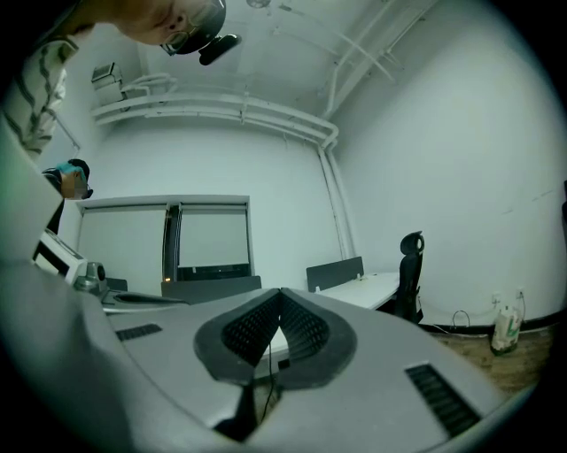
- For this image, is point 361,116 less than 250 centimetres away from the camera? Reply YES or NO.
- YES
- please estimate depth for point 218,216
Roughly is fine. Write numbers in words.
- one hundred thirty-three centimetres
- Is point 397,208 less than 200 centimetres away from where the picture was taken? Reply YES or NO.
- YES
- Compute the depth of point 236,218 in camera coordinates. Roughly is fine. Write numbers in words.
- one hundred thirty-nine centimetres
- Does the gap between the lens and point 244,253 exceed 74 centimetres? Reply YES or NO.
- YES
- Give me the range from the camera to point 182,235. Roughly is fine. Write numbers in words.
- one hundred thirteen centimetres
